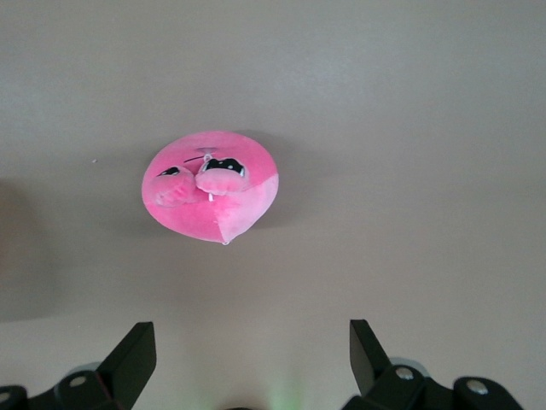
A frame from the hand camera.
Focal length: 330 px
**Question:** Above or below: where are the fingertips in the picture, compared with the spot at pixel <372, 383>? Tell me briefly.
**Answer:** The fingertips appear above the spot at pixel <372, 383> in the picture.

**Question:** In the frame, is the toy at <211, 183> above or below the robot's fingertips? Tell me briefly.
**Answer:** The toy at <211, 183> appears above the robot's fingertips in the frame.

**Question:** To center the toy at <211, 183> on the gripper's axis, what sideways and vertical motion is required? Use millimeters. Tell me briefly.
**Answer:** It's 55 millimeters to the left and 62 millimeters up.

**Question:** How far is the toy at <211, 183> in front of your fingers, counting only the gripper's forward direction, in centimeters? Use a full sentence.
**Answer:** Projected onto the approach axis, the distance from the fingertips to the toy at <211, 183> comes to 19.7 centimeters.

